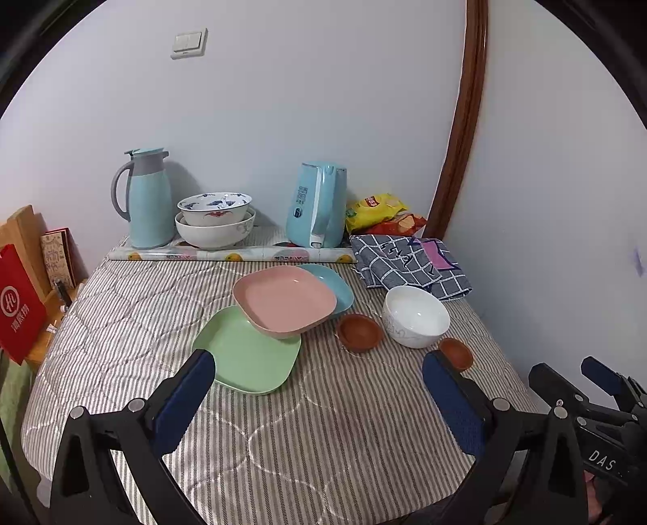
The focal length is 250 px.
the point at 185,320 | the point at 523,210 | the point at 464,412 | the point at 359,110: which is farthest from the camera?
the point at 359,110

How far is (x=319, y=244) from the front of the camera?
56.7 cm

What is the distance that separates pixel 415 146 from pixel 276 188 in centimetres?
43.8

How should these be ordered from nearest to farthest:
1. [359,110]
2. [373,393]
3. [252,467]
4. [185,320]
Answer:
[252,467] < [373,393] < [185,320] < [359,110]

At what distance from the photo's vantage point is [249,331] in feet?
1.209

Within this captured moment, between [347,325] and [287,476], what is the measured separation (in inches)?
9.78

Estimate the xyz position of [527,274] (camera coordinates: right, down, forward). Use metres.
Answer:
(0.509, -0.016, 0.450)

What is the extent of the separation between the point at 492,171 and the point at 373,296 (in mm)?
512

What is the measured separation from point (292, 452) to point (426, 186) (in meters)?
0.800

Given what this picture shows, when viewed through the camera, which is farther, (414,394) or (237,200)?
(237,200)

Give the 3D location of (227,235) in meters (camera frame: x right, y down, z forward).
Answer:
(-0.193, -0.094, 0.489)

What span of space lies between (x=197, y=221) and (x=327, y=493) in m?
0.526

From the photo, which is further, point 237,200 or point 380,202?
point 380,202

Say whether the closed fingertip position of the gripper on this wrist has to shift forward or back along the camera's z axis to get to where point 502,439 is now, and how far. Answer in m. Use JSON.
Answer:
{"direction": "back", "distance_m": 0.084}

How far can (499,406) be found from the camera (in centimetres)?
6.1

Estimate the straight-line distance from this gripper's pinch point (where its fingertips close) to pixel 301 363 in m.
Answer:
0.234

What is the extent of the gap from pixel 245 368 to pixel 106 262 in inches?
18.16

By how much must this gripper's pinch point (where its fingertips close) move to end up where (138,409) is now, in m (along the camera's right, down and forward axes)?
(-0.061, 0.009, -0.071)

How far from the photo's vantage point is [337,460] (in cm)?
23.6

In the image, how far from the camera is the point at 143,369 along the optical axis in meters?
0.278

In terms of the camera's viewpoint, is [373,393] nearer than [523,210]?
Yes

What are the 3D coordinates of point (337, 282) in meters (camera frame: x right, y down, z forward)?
(0.035, 0.003, 0.478)

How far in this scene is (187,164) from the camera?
539 millimetres

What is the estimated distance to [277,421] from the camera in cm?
26.9

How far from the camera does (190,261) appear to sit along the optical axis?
49.5 cm

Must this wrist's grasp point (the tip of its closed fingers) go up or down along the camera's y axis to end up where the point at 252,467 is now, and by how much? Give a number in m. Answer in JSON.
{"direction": "down", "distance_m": 0.175}

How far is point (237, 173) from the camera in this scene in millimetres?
590
